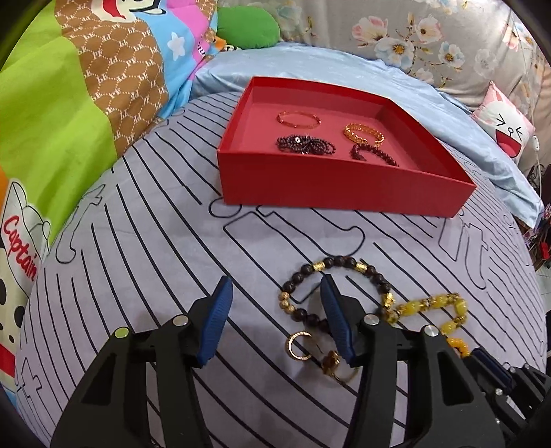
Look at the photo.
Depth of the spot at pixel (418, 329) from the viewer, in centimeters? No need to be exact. That's 11cm.
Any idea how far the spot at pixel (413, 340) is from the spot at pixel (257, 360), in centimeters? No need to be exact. About 8cm apart.
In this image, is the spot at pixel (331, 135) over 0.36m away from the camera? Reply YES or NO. NO
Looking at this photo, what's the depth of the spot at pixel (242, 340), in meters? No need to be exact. Somewhere near 0.10m.
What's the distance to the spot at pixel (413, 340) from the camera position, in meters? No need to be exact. 0.06m, roughly.
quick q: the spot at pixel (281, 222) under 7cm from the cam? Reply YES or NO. NO
